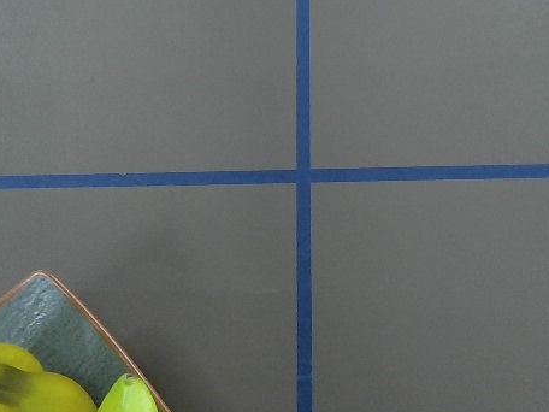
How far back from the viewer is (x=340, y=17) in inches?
16.98

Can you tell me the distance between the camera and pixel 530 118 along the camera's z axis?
1.302 ft

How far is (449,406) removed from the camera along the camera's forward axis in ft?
1.174

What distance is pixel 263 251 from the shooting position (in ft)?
1.291

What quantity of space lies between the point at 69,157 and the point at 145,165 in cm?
6.0

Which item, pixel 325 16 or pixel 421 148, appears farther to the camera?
pixel 325 16

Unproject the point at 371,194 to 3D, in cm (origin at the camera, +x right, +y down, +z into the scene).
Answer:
(6.9, -0.8, 39.6)

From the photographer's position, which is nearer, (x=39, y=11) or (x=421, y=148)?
(x=421, y=148)

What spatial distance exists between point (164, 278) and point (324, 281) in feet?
0.369

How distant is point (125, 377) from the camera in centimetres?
30.7

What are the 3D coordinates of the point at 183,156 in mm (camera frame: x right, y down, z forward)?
(-68, -37, 417)

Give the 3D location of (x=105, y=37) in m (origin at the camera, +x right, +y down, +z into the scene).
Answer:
(-0.136, -0.135, 0.448)

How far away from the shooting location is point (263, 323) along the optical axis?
1.252 feet

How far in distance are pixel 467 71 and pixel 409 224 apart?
12.5cm

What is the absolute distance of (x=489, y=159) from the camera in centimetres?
39.3

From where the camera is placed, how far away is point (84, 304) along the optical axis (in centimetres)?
39.6

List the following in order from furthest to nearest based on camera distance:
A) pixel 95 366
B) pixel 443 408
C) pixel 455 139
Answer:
pixel 455 139
pixel 443 408
pixel 95 366

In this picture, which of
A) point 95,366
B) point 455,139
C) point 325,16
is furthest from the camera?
point 325,16

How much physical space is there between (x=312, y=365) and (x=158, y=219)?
5.88 inches

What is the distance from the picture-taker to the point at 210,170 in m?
0.412

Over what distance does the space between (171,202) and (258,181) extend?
0.214 feet

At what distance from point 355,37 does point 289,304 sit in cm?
20.7

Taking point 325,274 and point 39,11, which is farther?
point 39,11
